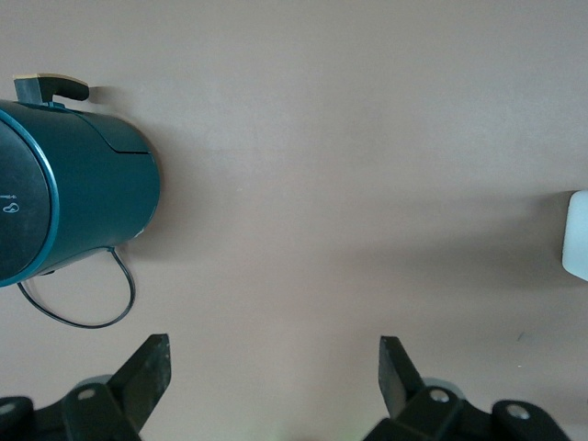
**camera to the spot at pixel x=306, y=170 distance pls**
61.2 centimetres

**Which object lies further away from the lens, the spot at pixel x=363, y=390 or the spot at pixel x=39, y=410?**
The spot at pixel x=363, y=390

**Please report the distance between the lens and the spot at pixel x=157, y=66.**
59.6 centimetres

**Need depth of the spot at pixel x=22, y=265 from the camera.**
39.6 centimetres

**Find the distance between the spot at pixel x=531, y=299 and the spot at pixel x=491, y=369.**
14.8 centimetres

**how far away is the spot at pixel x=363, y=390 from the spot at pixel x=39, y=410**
65.9 centimetres

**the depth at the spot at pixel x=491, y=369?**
65.2 centimetres

